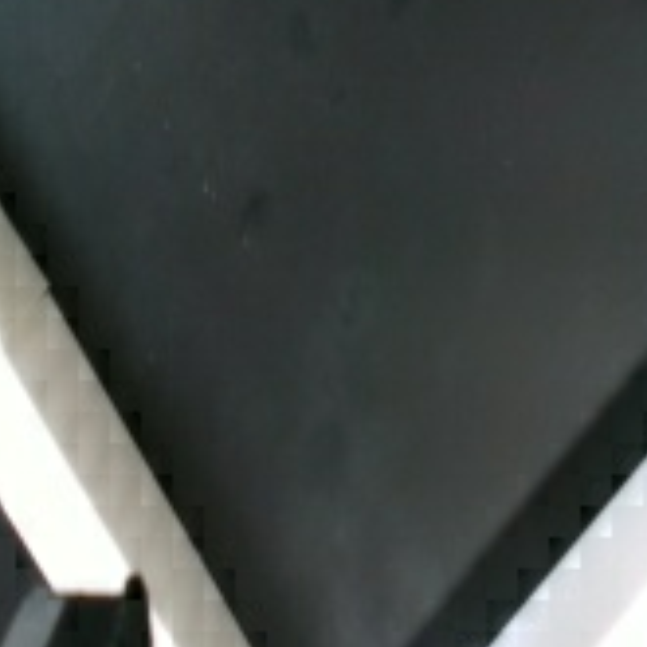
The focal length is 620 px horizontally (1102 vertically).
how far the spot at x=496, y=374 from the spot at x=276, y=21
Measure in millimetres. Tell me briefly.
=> About 96 mm apart.
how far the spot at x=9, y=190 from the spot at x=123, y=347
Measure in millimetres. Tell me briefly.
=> About 42 mm apart.
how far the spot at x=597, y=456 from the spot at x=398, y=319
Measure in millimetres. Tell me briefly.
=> About 75 mm apart.
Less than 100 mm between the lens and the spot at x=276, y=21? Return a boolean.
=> False
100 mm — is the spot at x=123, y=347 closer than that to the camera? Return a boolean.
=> False
